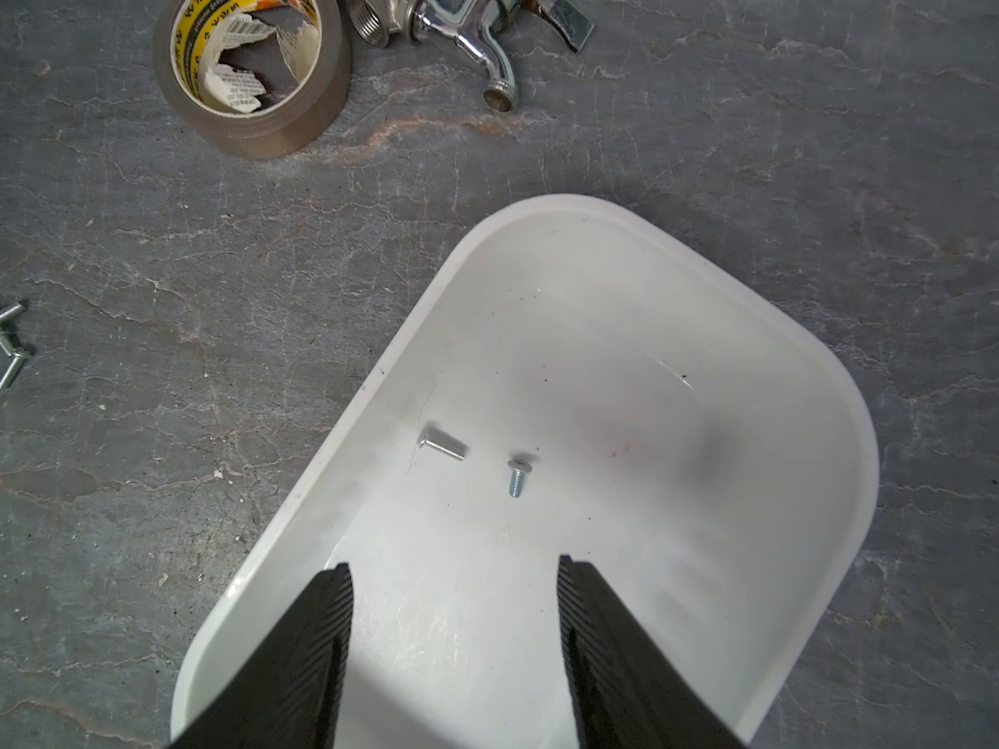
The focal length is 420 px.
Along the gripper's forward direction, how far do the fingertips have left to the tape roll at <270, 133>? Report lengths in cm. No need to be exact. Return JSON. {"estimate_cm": 18}
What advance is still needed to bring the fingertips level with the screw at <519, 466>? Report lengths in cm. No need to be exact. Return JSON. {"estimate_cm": 10}
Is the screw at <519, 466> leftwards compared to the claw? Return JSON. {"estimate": false}
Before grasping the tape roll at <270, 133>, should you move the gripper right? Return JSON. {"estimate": false}
